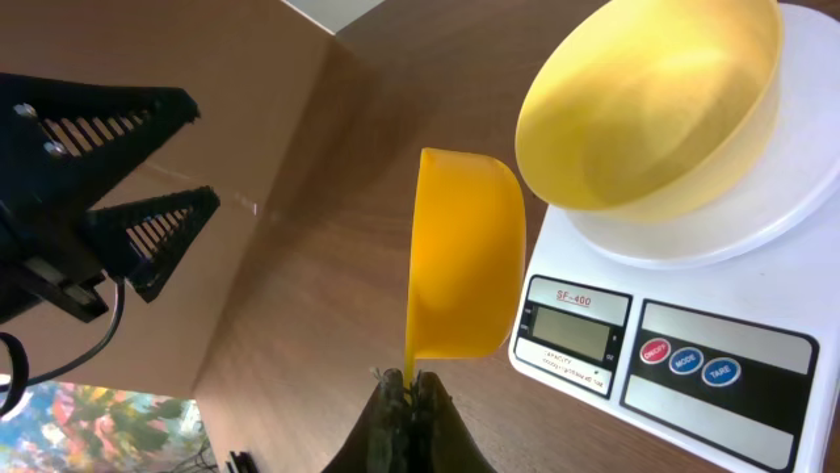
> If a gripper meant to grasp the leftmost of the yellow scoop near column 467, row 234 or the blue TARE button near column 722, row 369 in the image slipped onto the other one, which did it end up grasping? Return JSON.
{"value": "the blue TARE button"}
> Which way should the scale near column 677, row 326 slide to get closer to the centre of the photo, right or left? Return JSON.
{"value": "left"}
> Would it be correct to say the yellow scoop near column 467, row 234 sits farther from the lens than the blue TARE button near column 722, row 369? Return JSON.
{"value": "no"}
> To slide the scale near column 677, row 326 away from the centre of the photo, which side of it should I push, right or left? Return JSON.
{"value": "left"}
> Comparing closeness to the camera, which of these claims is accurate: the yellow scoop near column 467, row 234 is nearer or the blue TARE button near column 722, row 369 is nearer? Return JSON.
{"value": "the yellow scoop is nearer"}
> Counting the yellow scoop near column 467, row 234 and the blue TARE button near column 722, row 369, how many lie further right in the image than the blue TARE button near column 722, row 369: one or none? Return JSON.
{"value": "none"}
